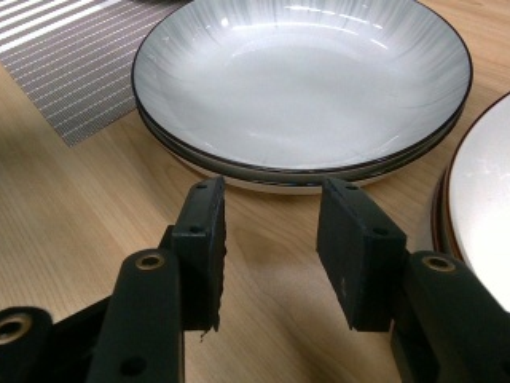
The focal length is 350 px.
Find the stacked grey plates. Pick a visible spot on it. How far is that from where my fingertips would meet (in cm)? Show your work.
Where the fingertips would meet: pixel (265, 211), depth ≈ 11.2 cm
Stacked grey plates: pixel (303, 78), depth ≈ 22.0 cm
Forward = object depth - fingertip depth = 22.0 - 11.2 = 10.8 cm
Right of the fingertips ≈ 3.3 cm
Down from the fingertips ≈ -7.7 cm
Straight-line distance = √(forward² + right² + down²) = √(10.8² + 3.3² + (-7.7)²) = 13.7 cm
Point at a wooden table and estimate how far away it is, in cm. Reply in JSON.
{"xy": [5, 216], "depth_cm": 18.6}
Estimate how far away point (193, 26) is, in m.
0.231
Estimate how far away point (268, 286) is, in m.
0.151
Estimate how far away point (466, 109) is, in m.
0.207
